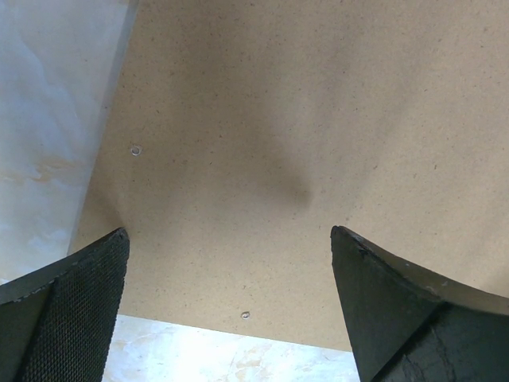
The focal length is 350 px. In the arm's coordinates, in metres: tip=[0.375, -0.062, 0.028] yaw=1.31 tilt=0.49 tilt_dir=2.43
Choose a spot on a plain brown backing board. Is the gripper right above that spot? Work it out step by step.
Plain brown backing board: at (359, 114)
Going straight down, the gripper lands at: (226, 225)
Offset right in the image ~ 0.057 m
Offset up in the image ~ 0.048 m
Image right, in the arm's axes = (cos(yaw), sin(yaw)) = (cos(1.31), sin(1.31)) = (0.258, 0.966)
Image up, in the arm's axes = (-sin(yaw), cos(yaw)) = (-0.966, 0.258)
Move = offset right * image right + offset up * image up = 0.057 * (0.258, 0.966) + 0.048 * (-0.966, 0.258) = (-0.032, 0.067) m
Target = tip + move = (0.375, -0.062) + (-0.032, 0.067) = (0.343, 0.005) m
Distance to move = sqrt((-0.032)**2 + 0.067**2) = 0.074 m
Lined up (within 0.02 m)? 0.074 >= 0.02, so no
